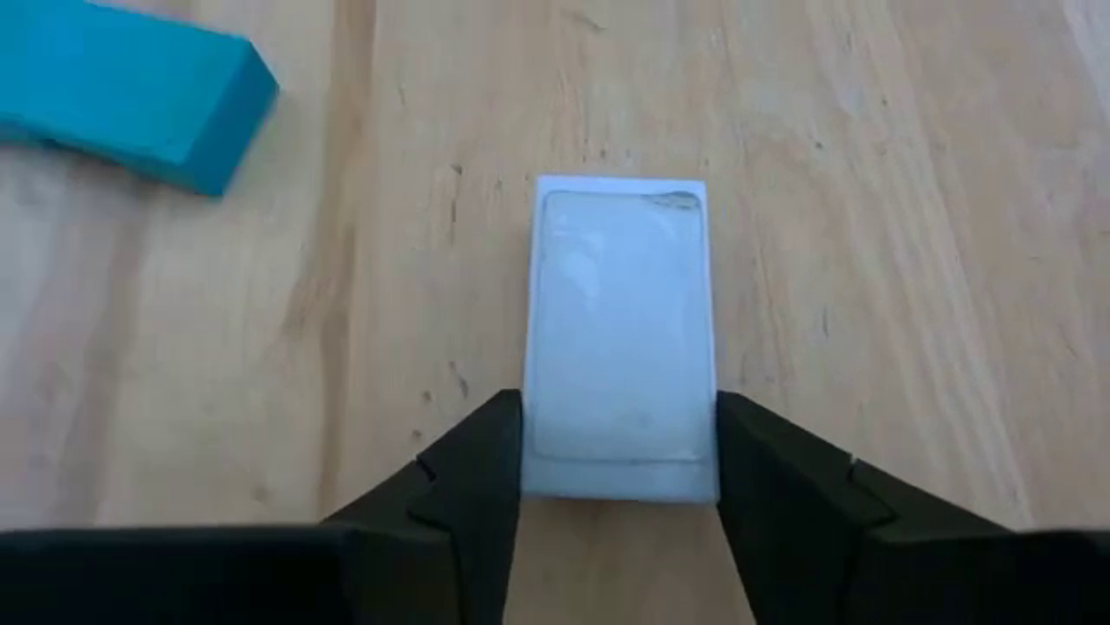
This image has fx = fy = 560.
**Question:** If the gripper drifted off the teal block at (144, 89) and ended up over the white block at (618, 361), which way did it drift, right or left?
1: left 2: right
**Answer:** 2: right

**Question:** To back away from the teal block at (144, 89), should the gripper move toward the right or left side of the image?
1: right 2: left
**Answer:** 1: right

